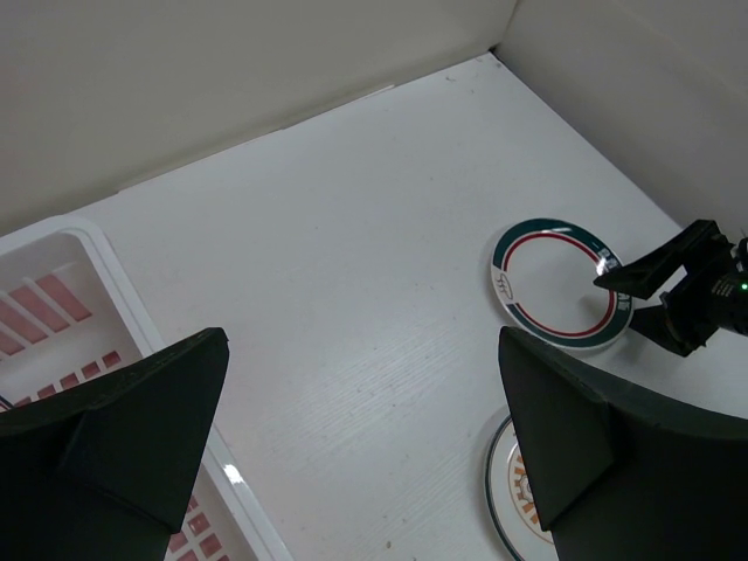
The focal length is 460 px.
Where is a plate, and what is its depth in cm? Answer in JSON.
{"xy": [549, 260], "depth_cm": 57.4}
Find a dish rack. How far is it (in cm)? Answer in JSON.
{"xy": [76, 324], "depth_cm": 42.8}
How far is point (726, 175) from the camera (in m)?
0.60
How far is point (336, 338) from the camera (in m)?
0.49
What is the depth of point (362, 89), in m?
0.67
